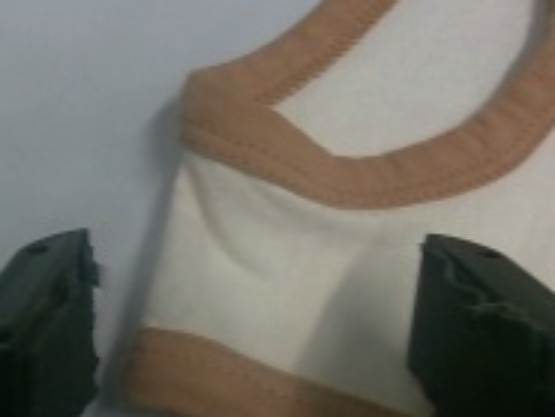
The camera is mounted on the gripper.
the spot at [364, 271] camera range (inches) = 4.6
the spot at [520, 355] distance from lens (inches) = 2.9
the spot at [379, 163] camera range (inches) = 5.0
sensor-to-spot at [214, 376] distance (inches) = 3.9
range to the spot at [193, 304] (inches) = 4.2
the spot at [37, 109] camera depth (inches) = 4.7
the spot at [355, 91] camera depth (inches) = 5.3
